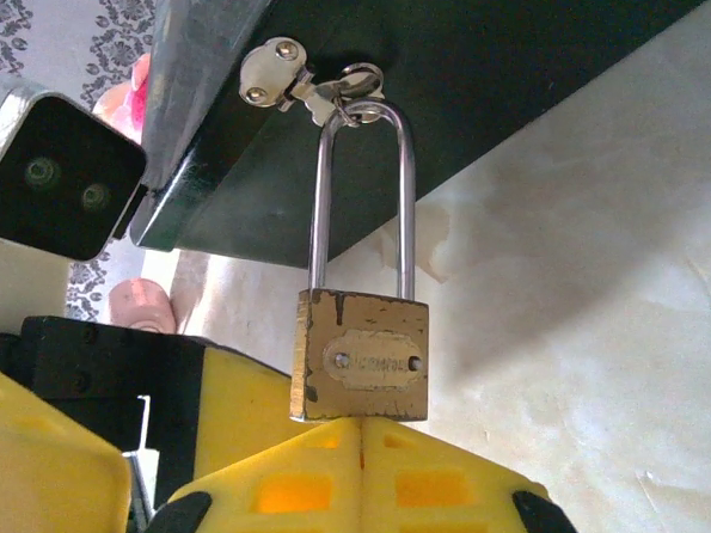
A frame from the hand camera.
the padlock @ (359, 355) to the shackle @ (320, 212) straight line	0.03 m
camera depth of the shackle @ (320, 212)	0.11 m
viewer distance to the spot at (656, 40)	0.11 m
